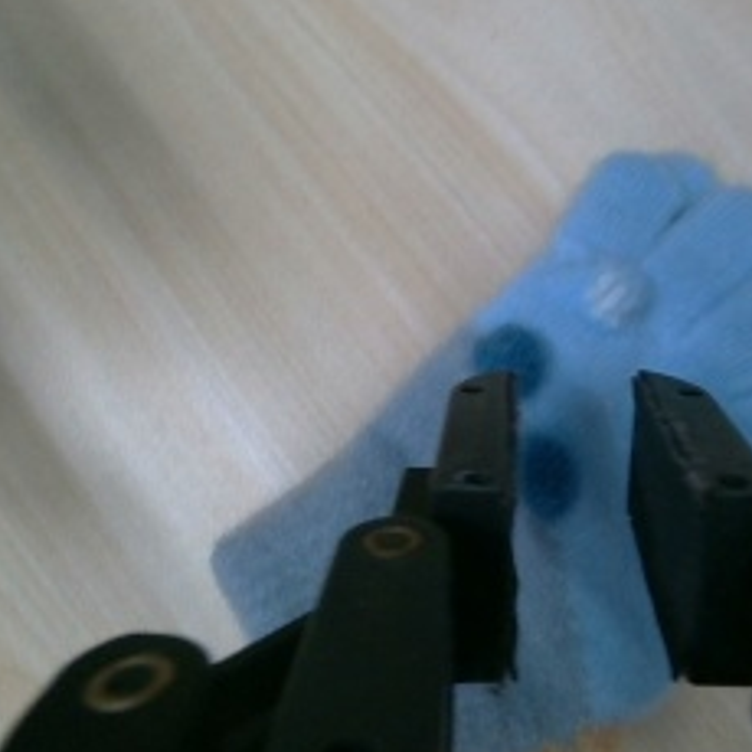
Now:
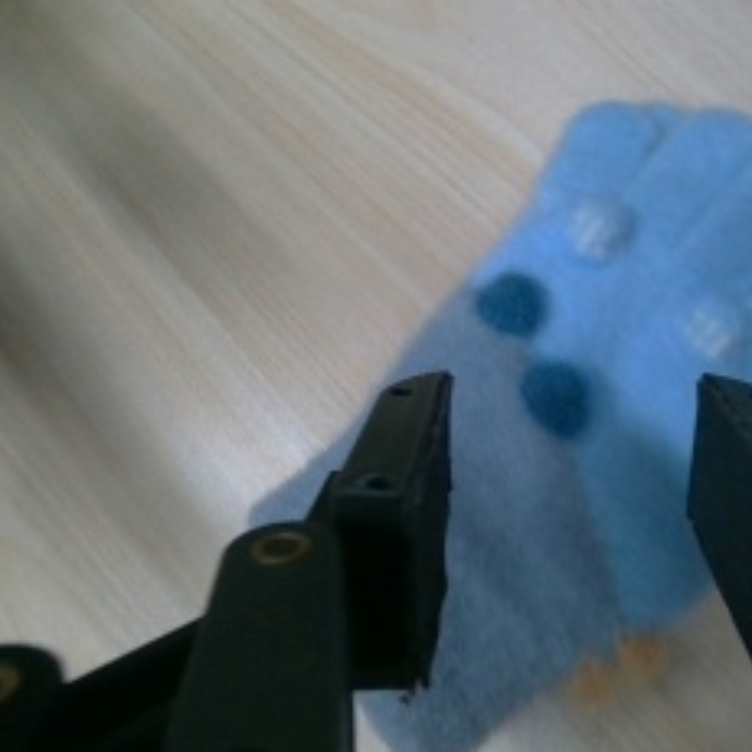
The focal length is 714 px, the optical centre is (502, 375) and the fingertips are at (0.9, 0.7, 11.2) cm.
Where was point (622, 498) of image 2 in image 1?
[598, 588]
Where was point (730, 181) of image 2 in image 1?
out of view
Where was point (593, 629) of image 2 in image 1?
[557, 718]
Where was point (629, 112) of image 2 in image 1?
[659, 168]
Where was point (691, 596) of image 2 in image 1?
[656, 693]
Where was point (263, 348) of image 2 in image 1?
[228, 340]
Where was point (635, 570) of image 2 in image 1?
[610, 668]
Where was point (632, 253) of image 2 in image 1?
[643, 329]
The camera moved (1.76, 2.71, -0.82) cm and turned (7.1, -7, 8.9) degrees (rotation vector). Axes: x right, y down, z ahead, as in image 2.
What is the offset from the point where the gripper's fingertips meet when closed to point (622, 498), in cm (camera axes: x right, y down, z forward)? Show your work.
In image 1: (598, 588)
Lens distortion: small
With the camera's turn undone = (598, 588) rotated by (-7.1, 7, -8.9) degrees = (737, 670)
Disparity in y = 670 - 498 = 172 px
Pixels from centre = 670 - 375 = 295 px
Depth = (focal length * move down - pixels from centre * move ahead) / disparity = (714 * 2.71 - 295 * (-0.82)) / 172 = (1934.94 - (-241.9)) / 172 = 2176.84 / 172 = 12.7 cm
Right of the camera = (x - centre x) * depth / focal length = (622 - 502) * 12.7 / 714 = 2.1 cm
Down from the camera = (y - centre y) * depth / focal length = (498 - 375) * 12.7 / 714 = 2.2 cm
Offset = (right, down, depth) - fingertips = (2.1, 2.2, 12.7) - (0.9, 0.7, 11.2) = (1.2, 1.5, 1.5) cm
Is that point where the fingertips would close? no
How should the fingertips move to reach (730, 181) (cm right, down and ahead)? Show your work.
In image 1: out of view, so can't triangulate
Depth by eye ≈ 14.6 cm
Right of the camera = (x - centre x) * depth / focal length = (730 - 502) * 14.6 / 714 = 4.7 cm
Down from the camera = (y - centre y) * depth / focal length = (181 - 375) * 14.6 / 714 = -4.0 cm
Offset = (right, down, depth) - fingertips = (4.7, -4.0, 14.6) - (0.9, 0.7, 11.2) = (3.8, -4.7, 3.4) cm
Is that point where the fingertips would close? no
